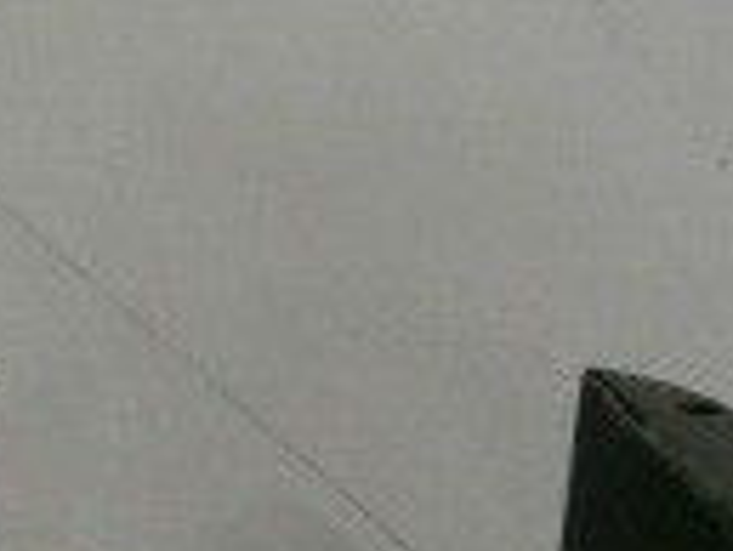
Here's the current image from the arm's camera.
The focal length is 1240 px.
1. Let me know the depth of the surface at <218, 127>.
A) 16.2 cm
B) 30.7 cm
A)
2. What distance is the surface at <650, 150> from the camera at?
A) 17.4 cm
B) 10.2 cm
A)
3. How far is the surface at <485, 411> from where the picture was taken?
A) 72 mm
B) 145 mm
B)
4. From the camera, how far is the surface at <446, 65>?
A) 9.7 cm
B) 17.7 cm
B)
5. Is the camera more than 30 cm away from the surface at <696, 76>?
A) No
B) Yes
A)
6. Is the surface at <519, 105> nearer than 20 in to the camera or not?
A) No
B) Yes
B)
